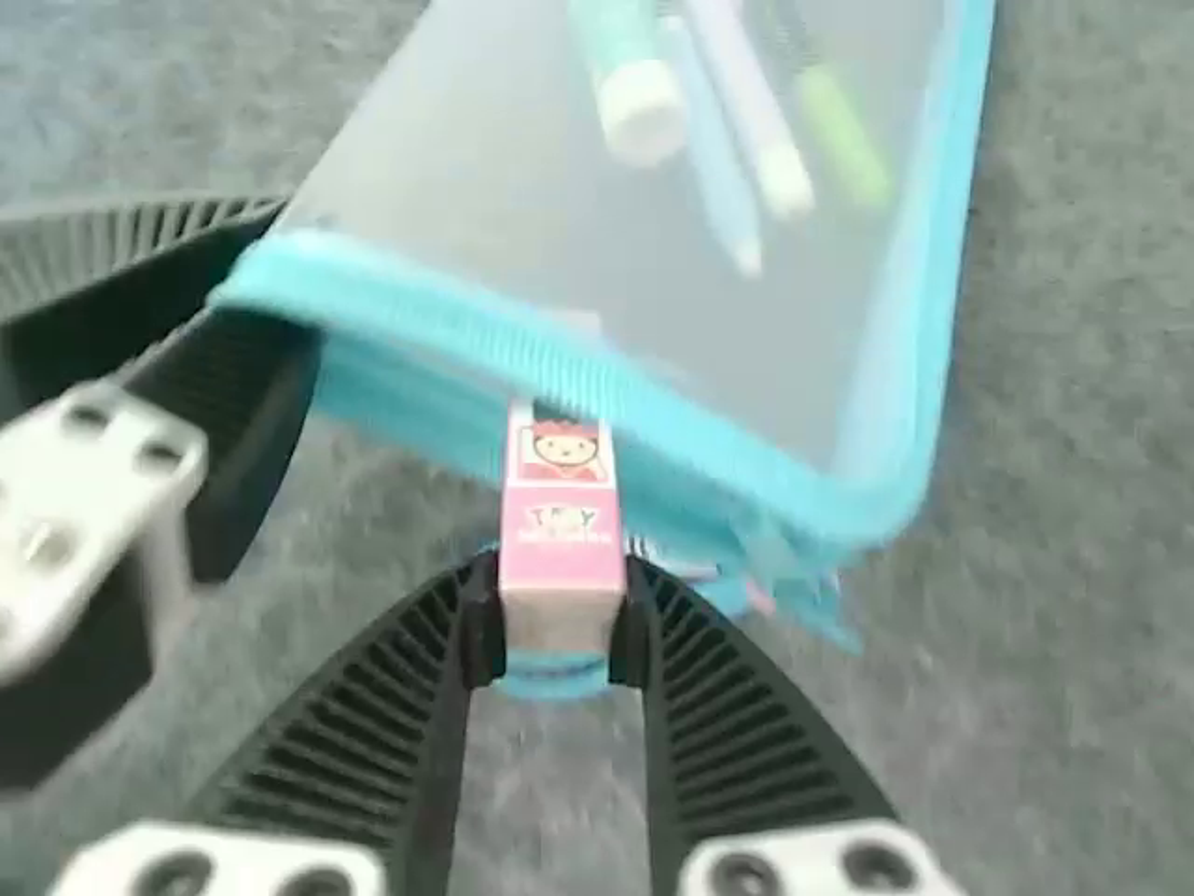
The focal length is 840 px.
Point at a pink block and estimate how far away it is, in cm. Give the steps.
Position in the image: (562, 490)
Edges: (561, 422), (561, 650)
Apparent span = 650 − 422 = 228 px
Actual span ≈ 3.6 cm
Distance = focal length × actual span ÷ apparent span = 840 × 3.6 ÷ 228 = 13.3 cm
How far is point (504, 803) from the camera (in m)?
0.23
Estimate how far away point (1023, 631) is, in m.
0.24
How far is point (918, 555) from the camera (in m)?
0.24
